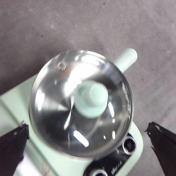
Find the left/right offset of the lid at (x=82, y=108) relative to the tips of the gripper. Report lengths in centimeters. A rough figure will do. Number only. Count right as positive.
-1

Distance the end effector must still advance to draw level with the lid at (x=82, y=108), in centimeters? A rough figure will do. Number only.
9

